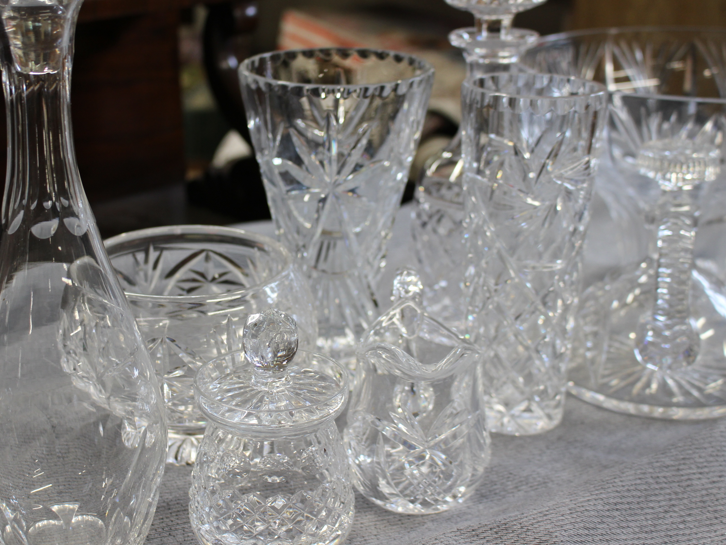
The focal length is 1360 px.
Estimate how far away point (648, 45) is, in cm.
99.4
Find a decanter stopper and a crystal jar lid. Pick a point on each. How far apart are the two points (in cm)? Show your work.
Decanter stopper: pixel (494, 14), depth ≈ 79.8 cm
Crystal jar lid: pixel (271, 383), depth ≈ 63.4 cm
Gap in the image plane ≈ 23.8 cm
Depth gap = 79.8 - 63.4 = 16.4 cm
Total distance = sqrt(gap in the image plane^2 + depth gap^2) = sqrt(23.8^2 + 16.4^2) = 28.9 cm
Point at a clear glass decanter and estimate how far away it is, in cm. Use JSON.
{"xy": [448, 164], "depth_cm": 84.8}
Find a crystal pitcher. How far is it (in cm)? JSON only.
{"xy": [415, 411], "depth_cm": 68.0}
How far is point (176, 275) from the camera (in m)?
0.78
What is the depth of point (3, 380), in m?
0.61
